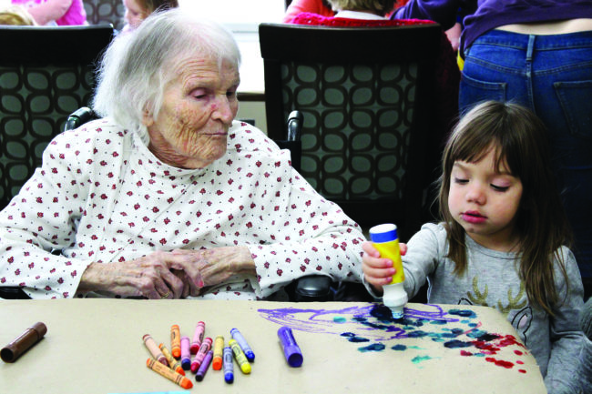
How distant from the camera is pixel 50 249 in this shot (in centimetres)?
165

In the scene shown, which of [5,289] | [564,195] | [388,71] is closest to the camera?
[5,289]

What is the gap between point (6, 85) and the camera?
2.53 metres

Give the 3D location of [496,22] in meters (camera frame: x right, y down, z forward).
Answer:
(0.62, -0.54, 2.00)

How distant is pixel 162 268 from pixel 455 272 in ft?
2.29

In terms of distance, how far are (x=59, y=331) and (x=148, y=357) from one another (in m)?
0.19

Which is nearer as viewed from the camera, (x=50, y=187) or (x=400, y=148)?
(x=50, y=187)

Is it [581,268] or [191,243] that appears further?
[581,268]

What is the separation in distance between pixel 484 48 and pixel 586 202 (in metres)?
0.58

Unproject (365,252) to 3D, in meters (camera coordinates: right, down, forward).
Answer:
(0.14, 0.11, 1.27)

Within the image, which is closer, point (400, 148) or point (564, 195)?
point (564, 195)

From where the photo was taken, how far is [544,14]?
189 cm

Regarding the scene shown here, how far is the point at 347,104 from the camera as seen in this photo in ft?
8.16

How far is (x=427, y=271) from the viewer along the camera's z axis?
1547 millimetres

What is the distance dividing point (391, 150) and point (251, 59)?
5.32 ft

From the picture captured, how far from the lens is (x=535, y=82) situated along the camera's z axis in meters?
1.94

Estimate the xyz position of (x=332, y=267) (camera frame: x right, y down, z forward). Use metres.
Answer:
(0.09, 0.17, 1.55)

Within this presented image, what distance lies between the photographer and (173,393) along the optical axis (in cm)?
94

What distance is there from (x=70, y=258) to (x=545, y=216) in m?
1.15

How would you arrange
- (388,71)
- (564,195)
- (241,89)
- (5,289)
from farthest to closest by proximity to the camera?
(241,89), (388,71), (564,195), (5,289)

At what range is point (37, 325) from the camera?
1085 mm

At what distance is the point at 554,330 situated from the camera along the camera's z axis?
1.53 metres

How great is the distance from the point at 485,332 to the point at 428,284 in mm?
464
